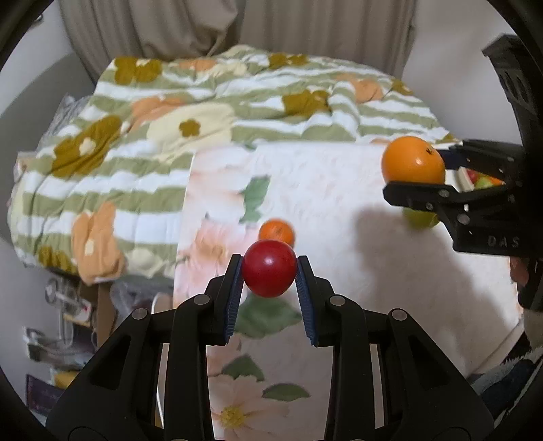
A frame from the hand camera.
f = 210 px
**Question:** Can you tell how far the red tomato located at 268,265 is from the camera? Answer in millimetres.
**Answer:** 102

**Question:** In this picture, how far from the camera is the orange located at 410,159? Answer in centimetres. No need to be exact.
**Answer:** 12

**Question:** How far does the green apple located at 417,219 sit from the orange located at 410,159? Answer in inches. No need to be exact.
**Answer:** 5

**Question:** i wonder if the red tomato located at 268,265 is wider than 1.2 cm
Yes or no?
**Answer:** Yes.

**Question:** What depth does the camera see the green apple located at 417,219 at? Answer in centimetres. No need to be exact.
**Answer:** 21

